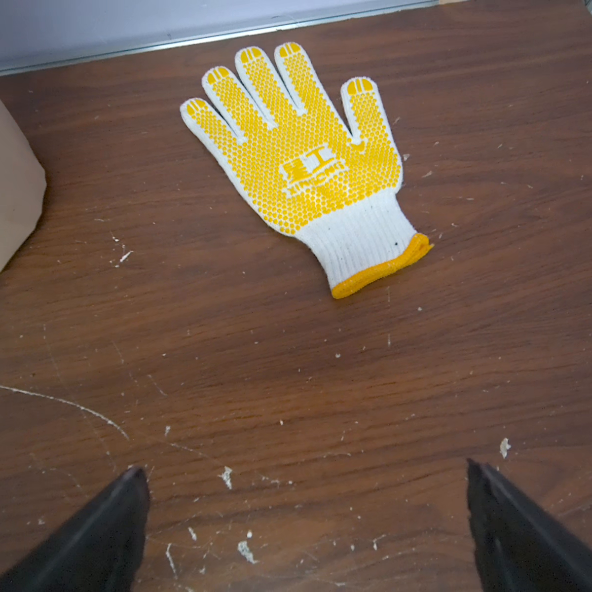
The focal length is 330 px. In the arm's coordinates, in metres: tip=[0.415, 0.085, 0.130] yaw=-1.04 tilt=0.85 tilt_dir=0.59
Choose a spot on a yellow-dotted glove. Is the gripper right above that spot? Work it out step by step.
Yellow-dotted glove: at (316, 173)
Where the gripper would land: (309, 463)
Offset right in the image ≈ 0.007 m
Offset up in the image ≈ 0.185 m
Image right, in the arm's axes = (cos(yaw), sin(yaw)) = (cos(-1.04), sin(-1.04)) = (0.506, -0.862)
Image up, in the arm's axes = (-sin(yaw), cos(yaw)) = (0.862, 0.506)
Move = offset right × image right + offset up × image up = 0.007 × (0.506, -0.862) + 0.185 × (0.862, 0.506) = (0.163, 0.088) m
New position = tip + move = (0.415, 0.085) + (0.163, 0.088) = (0.578, 0.173) m
Length of the move = √(0.163² + 0.088²) = 0.185 m
Lined up (within 0.02 m)? 0.185 ≥ 0.02, so no
